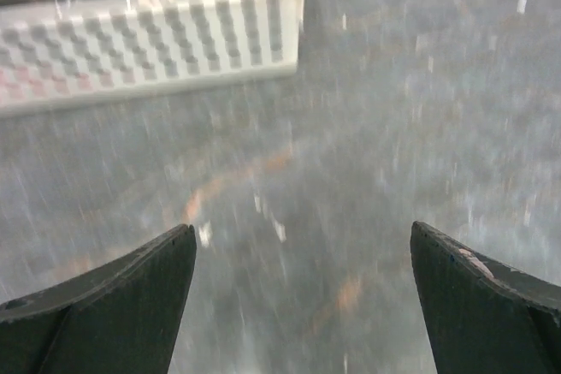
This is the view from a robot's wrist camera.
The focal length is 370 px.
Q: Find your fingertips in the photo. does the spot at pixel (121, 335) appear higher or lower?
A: Lower.
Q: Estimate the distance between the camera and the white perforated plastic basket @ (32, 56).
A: 220 millimetres.
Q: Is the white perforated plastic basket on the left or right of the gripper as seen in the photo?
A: Left.
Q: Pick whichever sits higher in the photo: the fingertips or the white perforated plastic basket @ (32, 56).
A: The white perforated plastic basket @ (32, 56).
